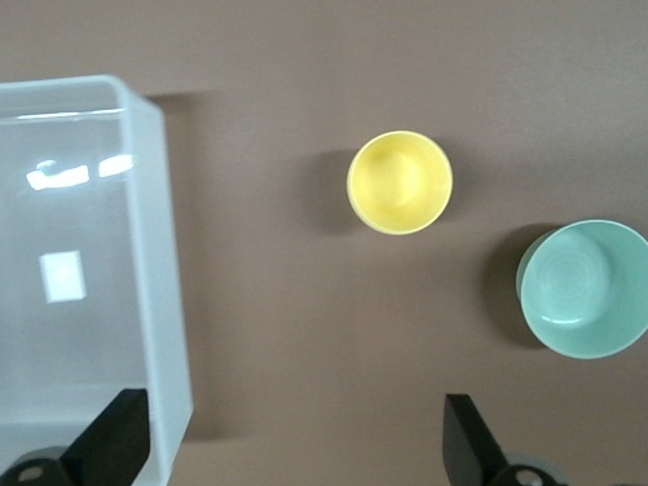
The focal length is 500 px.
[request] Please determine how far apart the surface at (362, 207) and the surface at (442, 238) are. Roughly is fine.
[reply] 9cm.
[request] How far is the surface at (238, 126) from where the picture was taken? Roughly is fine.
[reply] 45cm.
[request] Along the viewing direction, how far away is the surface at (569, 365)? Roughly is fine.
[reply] 47cm.
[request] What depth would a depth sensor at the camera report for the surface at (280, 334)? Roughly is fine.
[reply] 48cm.
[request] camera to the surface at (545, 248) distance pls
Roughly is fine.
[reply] 46cm.
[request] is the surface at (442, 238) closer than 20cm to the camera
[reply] Nope.
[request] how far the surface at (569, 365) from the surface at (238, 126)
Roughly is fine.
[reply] 38cm.
